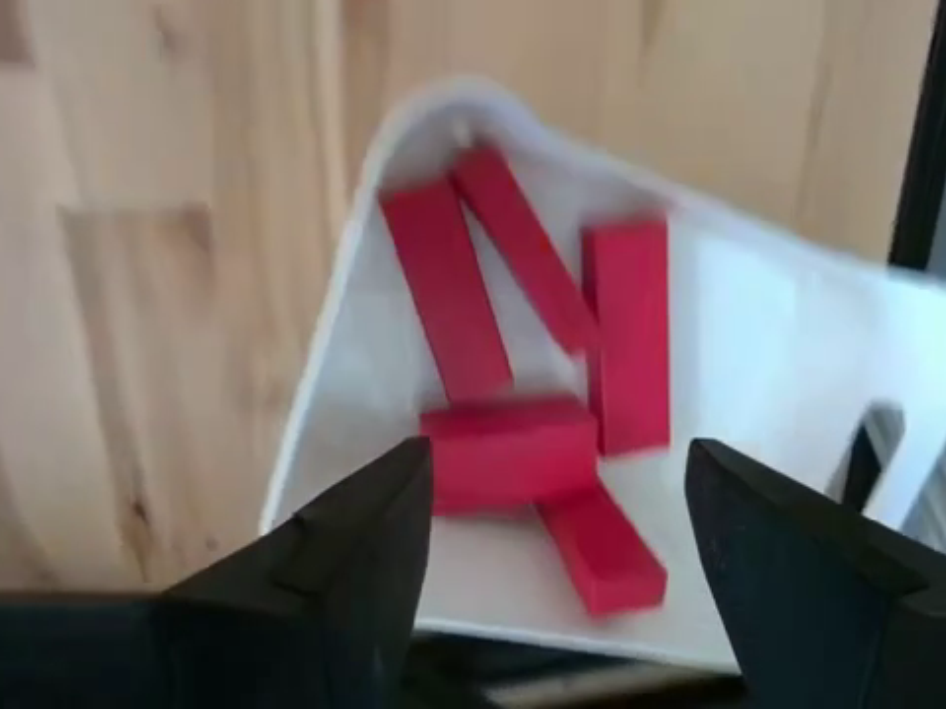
The horizontal offset in the image from the tool tip to the red bar near [422, 213] is 4 cm left.
The fingertips would draw even with the red bar near [422, 213] after a forward move of 12 cm.
